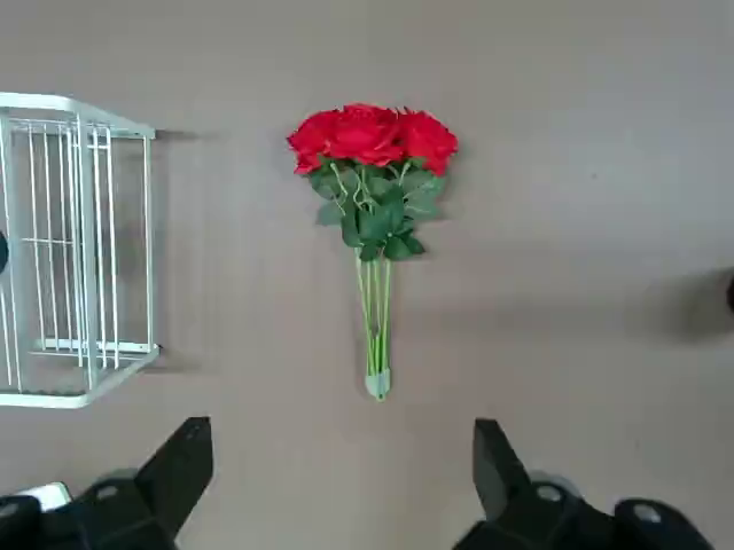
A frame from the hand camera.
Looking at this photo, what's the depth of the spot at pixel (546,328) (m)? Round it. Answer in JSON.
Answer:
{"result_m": 0.63}
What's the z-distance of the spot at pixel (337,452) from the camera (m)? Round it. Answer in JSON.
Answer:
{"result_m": 0.66}
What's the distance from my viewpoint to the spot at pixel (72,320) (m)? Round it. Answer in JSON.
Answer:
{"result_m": 0.63}
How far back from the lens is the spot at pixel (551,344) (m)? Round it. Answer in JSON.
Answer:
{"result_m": 0.63}
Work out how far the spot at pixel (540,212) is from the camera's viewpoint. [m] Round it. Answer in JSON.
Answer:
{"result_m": 0.61}
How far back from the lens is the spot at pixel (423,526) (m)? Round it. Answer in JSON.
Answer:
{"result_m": 0.68}
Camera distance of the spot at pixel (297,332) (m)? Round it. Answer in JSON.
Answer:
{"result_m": 0.64}
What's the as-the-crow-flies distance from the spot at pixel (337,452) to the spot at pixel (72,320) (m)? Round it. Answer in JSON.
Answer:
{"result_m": 0.43}
